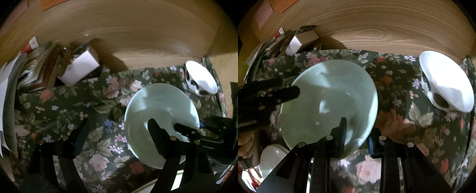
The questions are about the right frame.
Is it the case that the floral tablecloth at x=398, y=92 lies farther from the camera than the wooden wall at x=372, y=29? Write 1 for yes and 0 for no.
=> 0
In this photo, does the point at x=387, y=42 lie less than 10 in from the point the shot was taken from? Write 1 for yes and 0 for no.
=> 1
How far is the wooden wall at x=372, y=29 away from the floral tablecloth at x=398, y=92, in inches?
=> ~6.3 in
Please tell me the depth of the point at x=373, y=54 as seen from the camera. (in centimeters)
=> Around 21.7 cm.
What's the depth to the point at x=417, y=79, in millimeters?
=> Somewhere near 156 mm.
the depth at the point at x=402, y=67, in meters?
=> I'd say 0.180 m.
